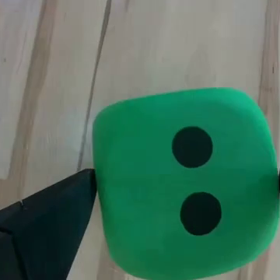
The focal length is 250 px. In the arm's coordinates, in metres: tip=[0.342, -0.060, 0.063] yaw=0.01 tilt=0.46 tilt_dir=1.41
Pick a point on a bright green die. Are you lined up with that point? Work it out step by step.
Bright green die: pixel (187, 182)
Going straight down, the gripper lands at: (194, 182)
Offset right in the picture ≈ -0.005 m
Offset up in the picture ≈ 0.000 m
Picture right, in the arm's axes = (cos(yaw), sin(yaw)) = (cos(0.01), sin(0.01)) = (1.000, 0.010)
Picture up, in the arm's axes = (-sin(yaw), cos(yaw)) = (-0.010, 1.000)
Move = offset right × picture right + offset up × picture up = -0.005 × (1.000, 0.010) + 0.000 × (-0.010, 1.000) = (-0.005, 0.000) m
Goal = tip + move = (0.342, -0.060) + (-0.005, 0.000) = (0.337, -0.060) m
Distance to move = √((-0.005)² + 0.000²) = 0.005 m
Lined up (within 0.02 m)? 0.005 < 0.02, so yes
